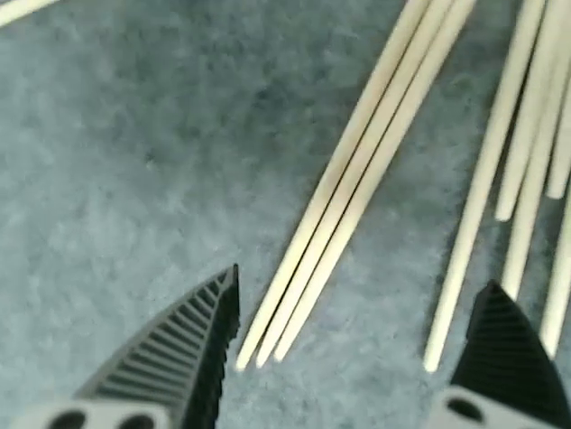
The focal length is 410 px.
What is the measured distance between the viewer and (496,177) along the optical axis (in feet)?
0.439

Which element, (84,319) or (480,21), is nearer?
(480,21)

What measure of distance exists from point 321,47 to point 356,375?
125 mm

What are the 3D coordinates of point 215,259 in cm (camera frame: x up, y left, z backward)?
(-1.7, 2.7, -15.5)

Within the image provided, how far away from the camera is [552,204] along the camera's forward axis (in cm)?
13.3

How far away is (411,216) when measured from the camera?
14.1 cm

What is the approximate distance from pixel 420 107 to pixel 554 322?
8.8 centimetres

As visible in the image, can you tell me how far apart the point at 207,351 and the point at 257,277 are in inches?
2.57

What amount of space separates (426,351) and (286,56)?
0.393ft

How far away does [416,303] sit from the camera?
0.503 ft

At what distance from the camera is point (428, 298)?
0.152 m

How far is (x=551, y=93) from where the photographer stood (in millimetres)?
120

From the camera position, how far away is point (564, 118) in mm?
122

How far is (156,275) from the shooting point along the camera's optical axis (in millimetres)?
160

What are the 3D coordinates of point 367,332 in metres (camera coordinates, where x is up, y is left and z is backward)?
(-0.046, -0.032, -0.160)

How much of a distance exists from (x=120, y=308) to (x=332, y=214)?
0.095 metres

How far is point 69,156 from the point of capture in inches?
5.69

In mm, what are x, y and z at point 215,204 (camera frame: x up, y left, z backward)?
(4, 25, -147)

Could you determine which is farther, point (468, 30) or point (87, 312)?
point (87, 312)

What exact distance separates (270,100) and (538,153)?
8.4 cm
